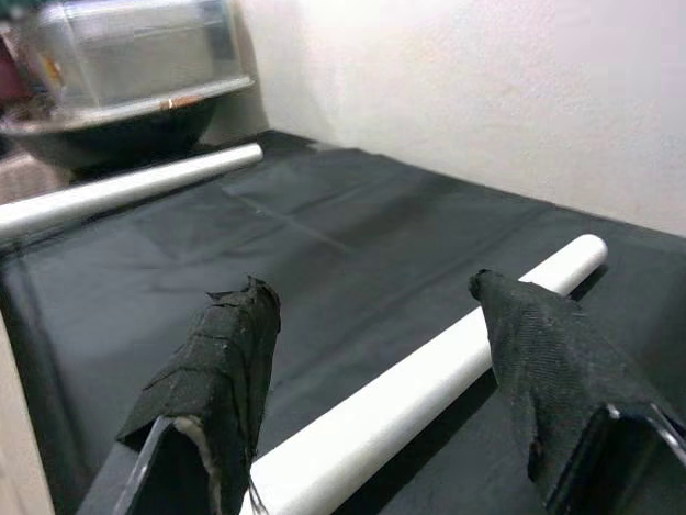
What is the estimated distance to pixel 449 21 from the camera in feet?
1.732

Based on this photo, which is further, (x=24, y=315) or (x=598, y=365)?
(x=24, y=315)

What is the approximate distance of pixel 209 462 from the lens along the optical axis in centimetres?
6.4

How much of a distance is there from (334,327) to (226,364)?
28.5 centimetres

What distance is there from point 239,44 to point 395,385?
0.777 meters

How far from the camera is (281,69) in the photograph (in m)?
0.799

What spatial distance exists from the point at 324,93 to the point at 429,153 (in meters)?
0.233

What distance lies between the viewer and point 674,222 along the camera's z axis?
43.7cm

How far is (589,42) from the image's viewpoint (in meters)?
0.431

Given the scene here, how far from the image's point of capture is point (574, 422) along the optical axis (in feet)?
0.210

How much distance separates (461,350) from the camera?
271 millimetres

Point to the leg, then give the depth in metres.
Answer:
[431,377], 0.257 metres

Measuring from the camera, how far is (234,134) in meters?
0.910

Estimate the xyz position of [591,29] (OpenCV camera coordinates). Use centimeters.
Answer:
(23.9, -22.0, 42.5)

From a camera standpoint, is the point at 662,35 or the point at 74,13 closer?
the point at 662,35

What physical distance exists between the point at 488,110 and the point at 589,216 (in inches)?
6.85

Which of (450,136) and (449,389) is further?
(450,136)

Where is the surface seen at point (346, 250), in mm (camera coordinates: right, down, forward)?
(3, -7, 459)
